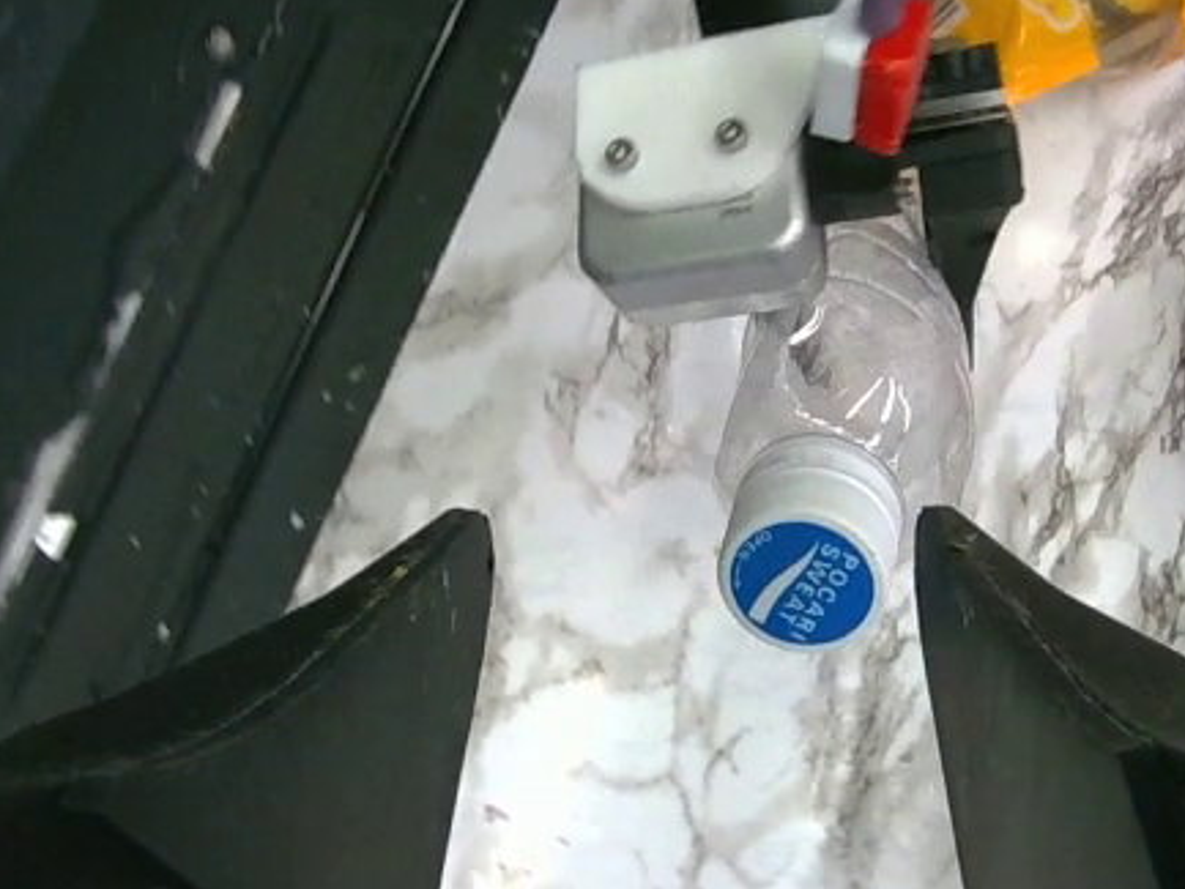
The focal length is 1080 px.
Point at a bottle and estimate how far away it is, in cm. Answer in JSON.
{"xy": [849, 430], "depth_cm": 20.5}
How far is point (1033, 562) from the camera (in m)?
0.510
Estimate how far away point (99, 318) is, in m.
0.419
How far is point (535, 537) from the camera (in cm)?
45.6
